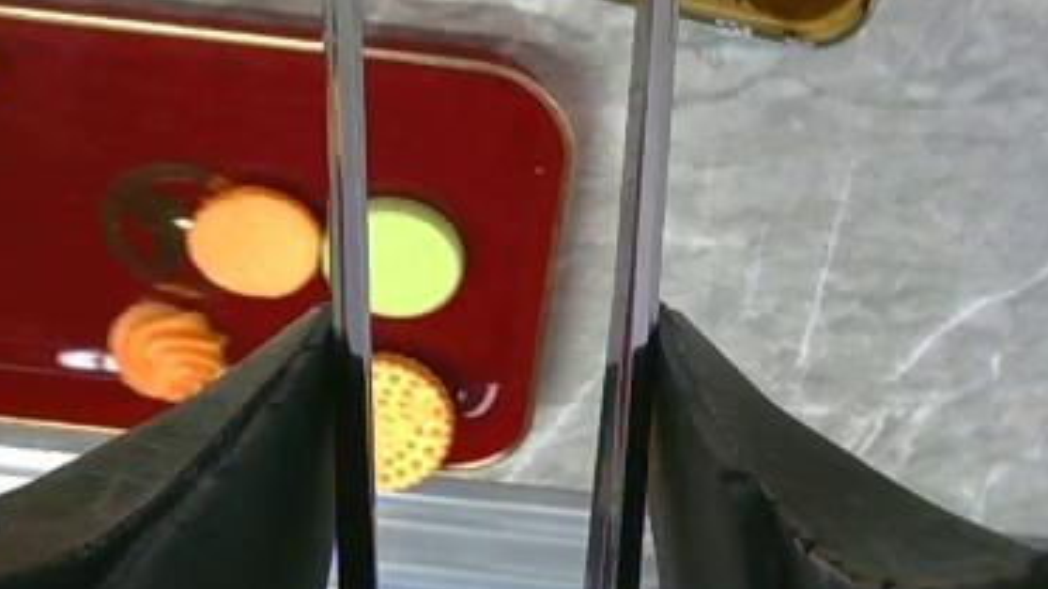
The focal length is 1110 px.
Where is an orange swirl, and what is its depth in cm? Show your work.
Location: (164, 348)
Edges: (126, 383), (202, 316)
Size in pixels = sqrt((202 - 126)^2 + (383 - 316)^2) = 101 px
Real size ≈ 3.7 cm
Depth = focal length * real size / size in pixels = 1110 * 3.7 / 101 = 40.7 cm
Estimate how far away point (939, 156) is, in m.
0.34
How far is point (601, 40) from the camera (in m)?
0.32
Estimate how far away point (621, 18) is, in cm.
31.3
